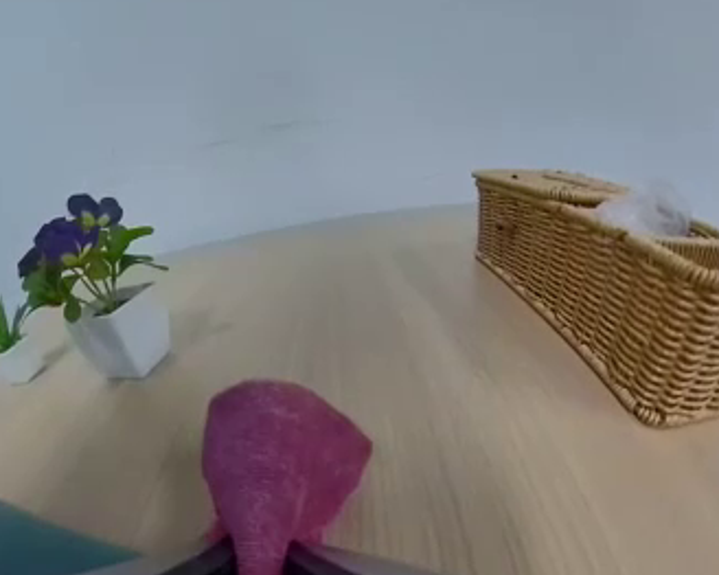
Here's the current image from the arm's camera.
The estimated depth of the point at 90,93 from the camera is 0.640 metres.
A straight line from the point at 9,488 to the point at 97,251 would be 0.192 metres long.
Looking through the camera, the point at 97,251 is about 0.201 metres away.
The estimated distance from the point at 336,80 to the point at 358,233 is 0.383 metres.
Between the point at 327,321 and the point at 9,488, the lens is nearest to the point at 9,488.
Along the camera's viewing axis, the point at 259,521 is 0.078 metres out.
